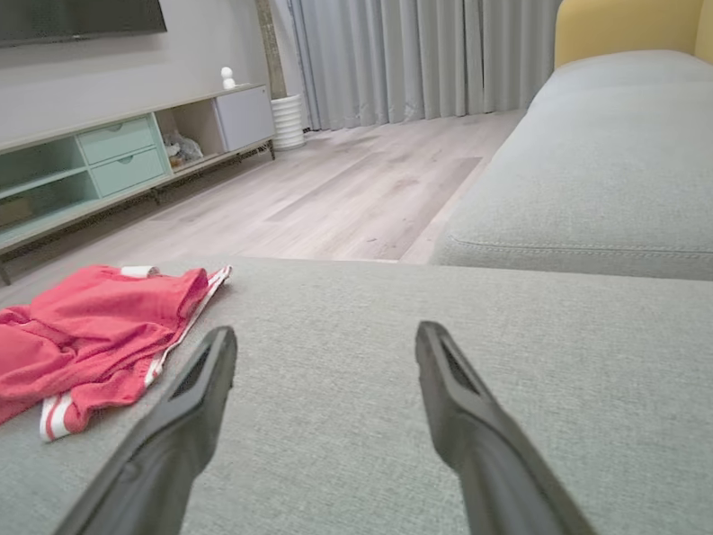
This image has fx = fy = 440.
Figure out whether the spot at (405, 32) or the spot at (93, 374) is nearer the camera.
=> the spot at (93, 374)
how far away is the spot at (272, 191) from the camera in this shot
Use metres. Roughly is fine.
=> 2.4m
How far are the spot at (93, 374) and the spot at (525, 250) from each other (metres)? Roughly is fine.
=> 0.5m
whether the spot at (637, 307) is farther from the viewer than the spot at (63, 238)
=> nope
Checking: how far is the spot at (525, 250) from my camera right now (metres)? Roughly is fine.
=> 0.5m
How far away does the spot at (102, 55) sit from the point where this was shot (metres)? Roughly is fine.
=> 2.3m
